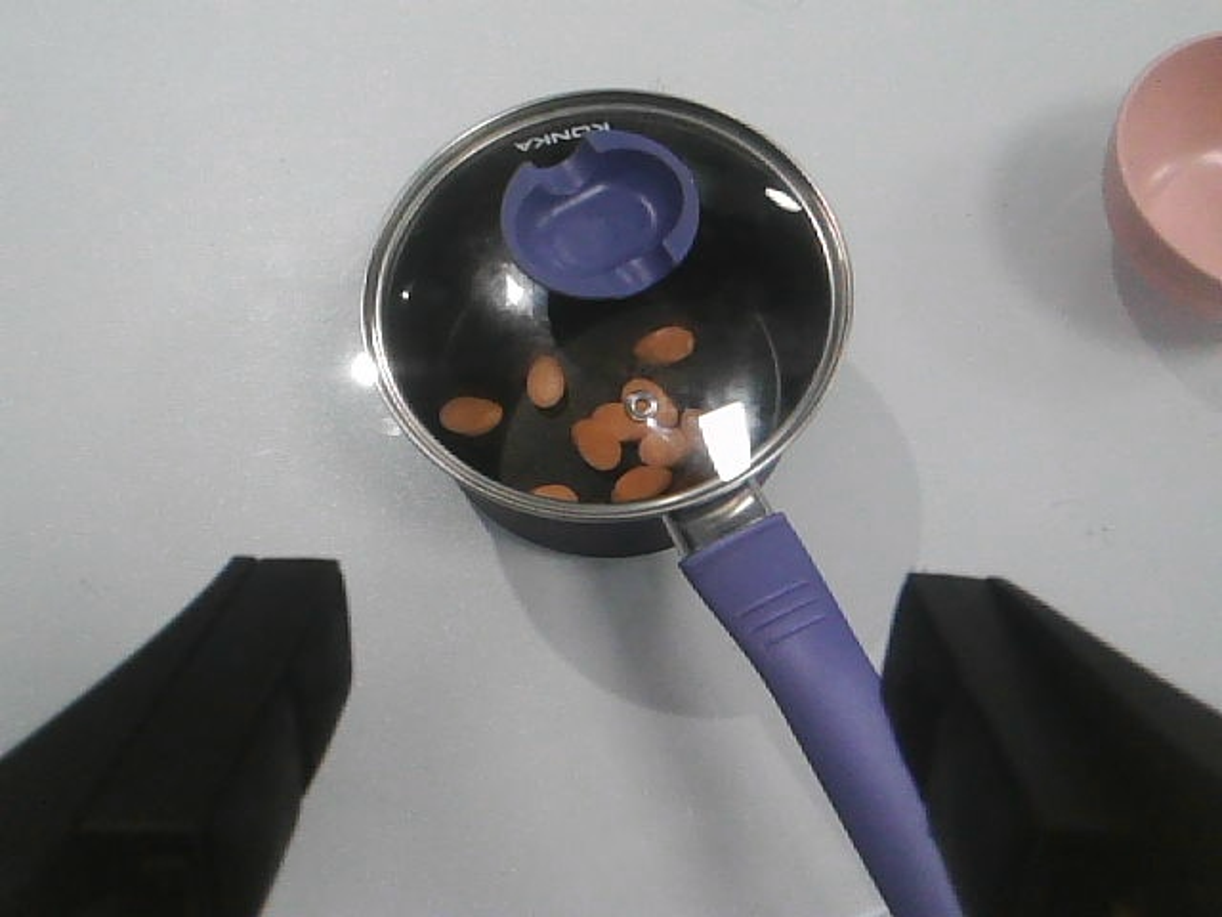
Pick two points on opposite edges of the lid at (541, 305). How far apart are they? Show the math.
Physical size ~ 16.8 cm
Opposite edges: (365, 305), (848, 305)
Size in the image = 848 - 365 = 483 px
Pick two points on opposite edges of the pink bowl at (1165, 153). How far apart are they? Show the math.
Physical size ~ 9.9 cm
Opposite edges: (1162, 58), (1162, 291)
Size in the image = 291 - 58 = 233 px
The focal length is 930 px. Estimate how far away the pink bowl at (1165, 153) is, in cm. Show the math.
Depth = focal length * physical size / size in the image = 930 * 9.9 / 233 = 39.5 cm
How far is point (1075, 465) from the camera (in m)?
0.387
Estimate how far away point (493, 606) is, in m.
0.377
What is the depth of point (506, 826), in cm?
34.5
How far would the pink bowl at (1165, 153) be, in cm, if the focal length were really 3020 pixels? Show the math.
Depth = focal length * physical size / size in the image = 3020 * 9.9 / 233 = 128.3 cm
